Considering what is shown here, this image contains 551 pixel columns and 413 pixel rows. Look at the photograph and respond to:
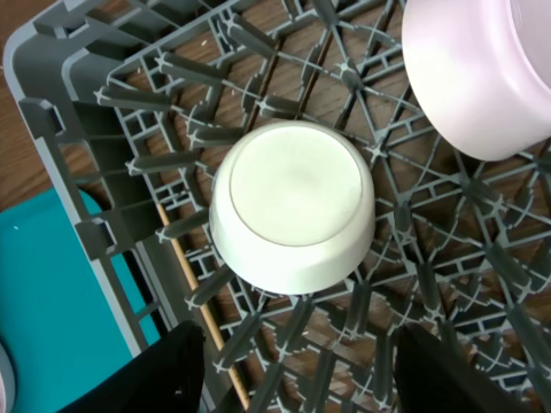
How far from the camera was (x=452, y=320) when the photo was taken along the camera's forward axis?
294 mm

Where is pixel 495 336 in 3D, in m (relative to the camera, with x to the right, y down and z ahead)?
(0.174, 0.103, 0.283)

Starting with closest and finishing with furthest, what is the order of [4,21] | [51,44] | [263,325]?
[51,44]
[263,325]
[4,21]

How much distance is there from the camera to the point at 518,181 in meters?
0.264

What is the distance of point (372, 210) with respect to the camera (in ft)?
0.751

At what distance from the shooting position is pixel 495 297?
282 mm

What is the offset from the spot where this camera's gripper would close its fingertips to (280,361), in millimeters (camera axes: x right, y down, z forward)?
(0, 111, 255)

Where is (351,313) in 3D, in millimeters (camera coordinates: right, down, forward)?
(55, 76, 262)

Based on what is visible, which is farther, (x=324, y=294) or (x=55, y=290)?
(x=55, y=290)

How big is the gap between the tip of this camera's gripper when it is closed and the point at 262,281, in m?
0.145

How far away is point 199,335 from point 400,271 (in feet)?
0.788

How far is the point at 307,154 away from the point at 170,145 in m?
0.155

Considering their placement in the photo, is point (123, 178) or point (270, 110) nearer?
point (270, 110)

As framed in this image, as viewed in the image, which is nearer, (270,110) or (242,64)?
(270,110)

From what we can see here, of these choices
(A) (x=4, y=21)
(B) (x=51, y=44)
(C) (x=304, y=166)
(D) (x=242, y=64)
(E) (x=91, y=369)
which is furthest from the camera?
(E) (x=91, y=369)

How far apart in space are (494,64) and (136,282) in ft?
1.148

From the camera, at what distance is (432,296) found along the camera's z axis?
0.240m

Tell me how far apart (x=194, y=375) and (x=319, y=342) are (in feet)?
0.898

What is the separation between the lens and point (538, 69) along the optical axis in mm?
158

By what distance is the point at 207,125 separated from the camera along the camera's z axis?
313mm

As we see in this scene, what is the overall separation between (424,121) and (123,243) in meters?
0.253

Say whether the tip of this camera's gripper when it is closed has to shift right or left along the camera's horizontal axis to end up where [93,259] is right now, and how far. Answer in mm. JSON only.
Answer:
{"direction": "left", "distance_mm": 137}

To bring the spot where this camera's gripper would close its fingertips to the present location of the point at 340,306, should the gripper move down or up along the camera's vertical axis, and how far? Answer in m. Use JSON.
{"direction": "down", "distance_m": 0.055}

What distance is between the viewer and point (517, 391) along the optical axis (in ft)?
0.943

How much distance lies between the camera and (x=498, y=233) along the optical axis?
270 mm

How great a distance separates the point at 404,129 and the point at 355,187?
90mm

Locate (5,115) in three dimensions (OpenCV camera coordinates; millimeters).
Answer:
(-285, -97, 408)
